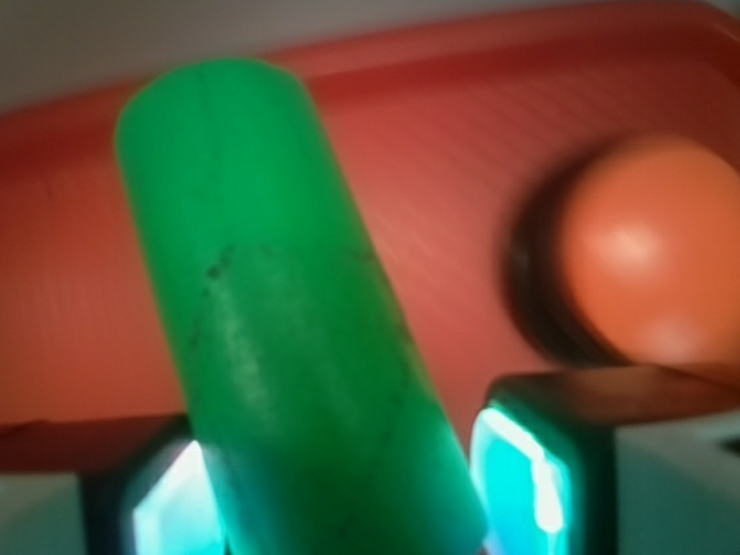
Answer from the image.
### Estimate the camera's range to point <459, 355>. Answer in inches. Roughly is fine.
6

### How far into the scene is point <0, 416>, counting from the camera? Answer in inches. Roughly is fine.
6

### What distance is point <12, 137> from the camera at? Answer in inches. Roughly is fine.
6

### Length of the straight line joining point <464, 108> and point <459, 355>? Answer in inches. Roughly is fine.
4

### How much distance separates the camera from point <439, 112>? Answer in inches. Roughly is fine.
7

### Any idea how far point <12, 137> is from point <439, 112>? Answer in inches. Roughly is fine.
6

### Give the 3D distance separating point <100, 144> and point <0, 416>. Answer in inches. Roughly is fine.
4

